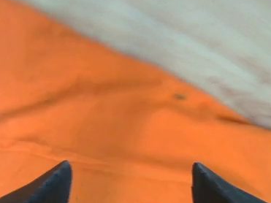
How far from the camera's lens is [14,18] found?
27.0cm

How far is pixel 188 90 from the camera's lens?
0.347 meters

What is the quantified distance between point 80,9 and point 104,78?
0.072 metres

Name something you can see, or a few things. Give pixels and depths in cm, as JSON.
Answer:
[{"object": "orange t-shirt", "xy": [113, 136], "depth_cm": 31.6}]

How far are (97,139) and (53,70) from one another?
0.280 ft

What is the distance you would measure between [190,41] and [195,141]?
0.399ft

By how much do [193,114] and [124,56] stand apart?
4.44 inches

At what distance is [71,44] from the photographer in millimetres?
291

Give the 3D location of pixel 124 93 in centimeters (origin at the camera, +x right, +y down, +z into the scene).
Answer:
(-1.2, -0.8, 31.7)

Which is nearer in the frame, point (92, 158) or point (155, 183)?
point (92, 158)

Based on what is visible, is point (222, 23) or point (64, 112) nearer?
point (64, 112)

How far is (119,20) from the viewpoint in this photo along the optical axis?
0.307 metres

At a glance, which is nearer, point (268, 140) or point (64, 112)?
point (64, 112)

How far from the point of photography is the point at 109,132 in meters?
0.314

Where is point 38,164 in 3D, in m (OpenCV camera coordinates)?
(-0.101, 0.066, 0.290)

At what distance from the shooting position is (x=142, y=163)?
332 mm

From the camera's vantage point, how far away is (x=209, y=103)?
0.360 m

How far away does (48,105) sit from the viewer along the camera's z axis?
0.944 ft
